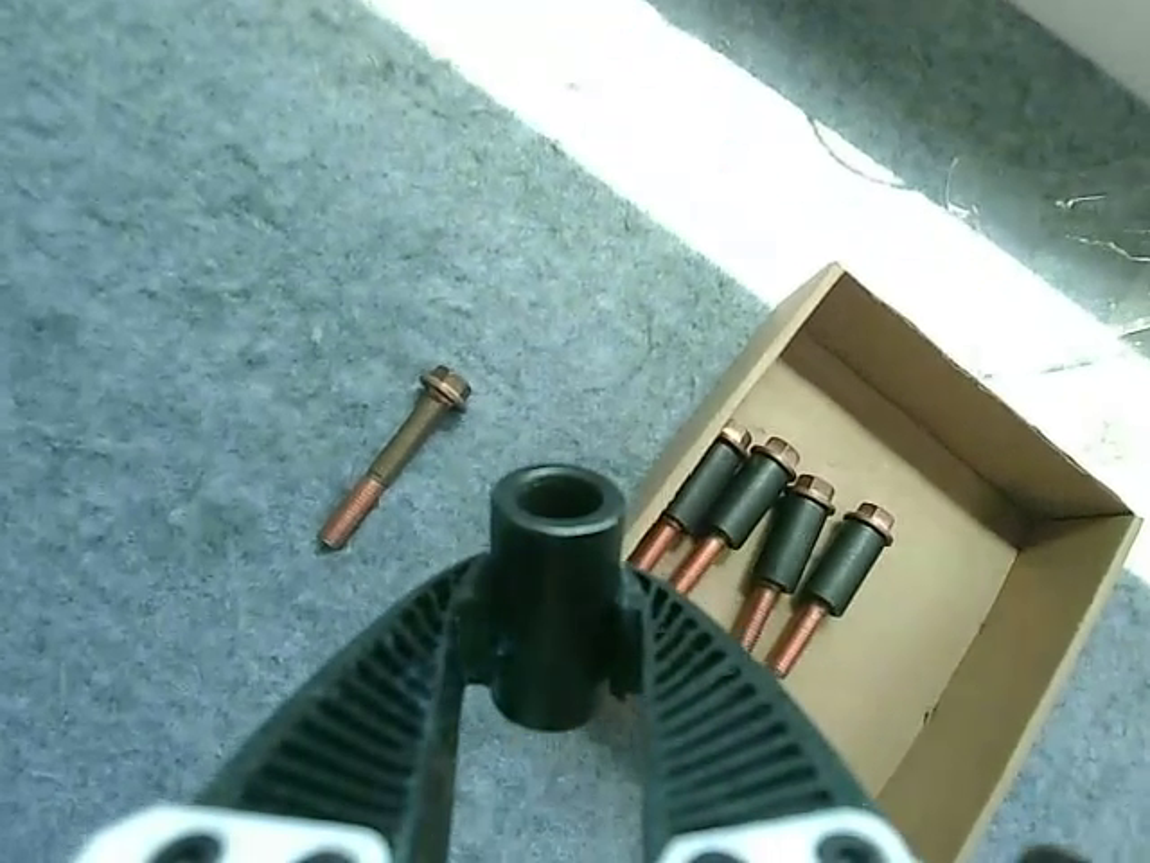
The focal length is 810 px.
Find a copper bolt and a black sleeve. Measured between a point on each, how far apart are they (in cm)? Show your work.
Copper bolt: pixel (392, 459), depth ~ 29.0 cm
Black sleeve: pixel (548, 542), depth ~ 10.4 cm
Gap in the image plane ~ 6.7 cm
Depth gap = 29.0 - 10.4 = 18.6 cm
Total distance = sqrt(gap in the image plane**2 + depth gap**2) = sqrt(6.7**2 + 18.6**2) = 19.8 cm
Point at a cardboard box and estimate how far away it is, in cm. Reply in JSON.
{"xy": [926, 613], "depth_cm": 32.9}
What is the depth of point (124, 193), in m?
0.29
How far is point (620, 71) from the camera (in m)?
0.35
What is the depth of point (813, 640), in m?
0.32
